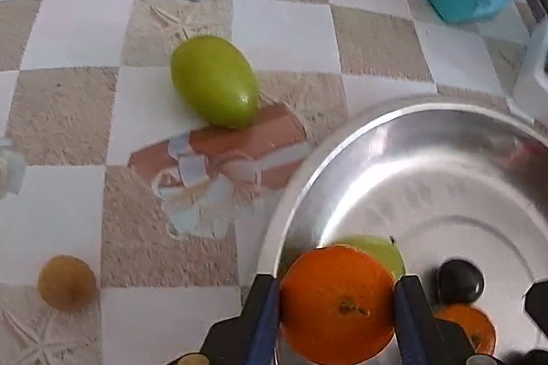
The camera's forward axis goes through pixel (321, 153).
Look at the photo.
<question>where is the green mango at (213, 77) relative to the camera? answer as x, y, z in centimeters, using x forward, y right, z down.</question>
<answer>(19.1, -5.7, -4.8)</answer>
